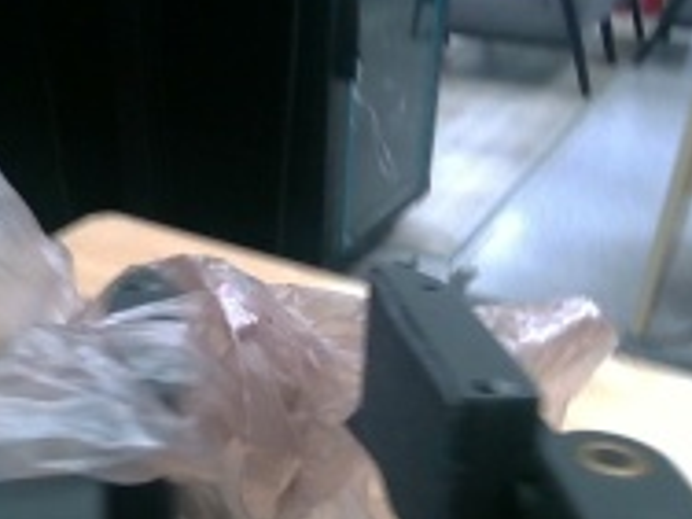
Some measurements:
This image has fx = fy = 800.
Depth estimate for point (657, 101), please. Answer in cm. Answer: 318.6 cm.
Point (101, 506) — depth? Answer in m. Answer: 0.066 m.
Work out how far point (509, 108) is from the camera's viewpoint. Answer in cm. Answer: 307.4 cm.
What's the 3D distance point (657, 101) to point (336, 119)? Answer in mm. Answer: 1991 mm.
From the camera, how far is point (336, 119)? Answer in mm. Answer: 1585 mm.
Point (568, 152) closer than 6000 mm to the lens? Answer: Yes.
